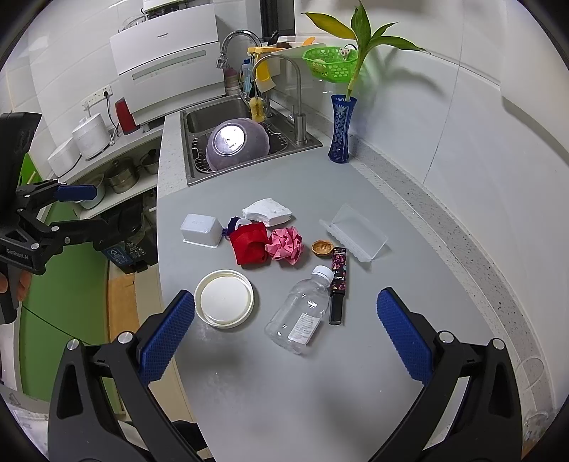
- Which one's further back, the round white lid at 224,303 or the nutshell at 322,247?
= nutshell
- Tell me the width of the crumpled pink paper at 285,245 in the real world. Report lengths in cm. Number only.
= 5.9
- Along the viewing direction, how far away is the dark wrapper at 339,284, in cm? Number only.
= 31.3
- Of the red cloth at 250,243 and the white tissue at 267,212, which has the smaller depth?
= red cloth
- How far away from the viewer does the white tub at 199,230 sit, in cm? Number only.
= 37.4
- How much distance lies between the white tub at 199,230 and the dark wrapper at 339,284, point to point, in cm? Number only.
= 25.5
